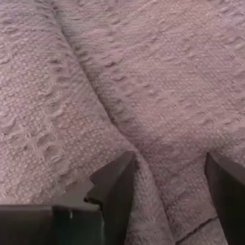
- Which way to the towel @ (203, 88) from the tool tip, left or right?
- Right
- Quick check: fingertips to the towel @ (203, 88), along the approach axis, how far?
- 32 millimeters
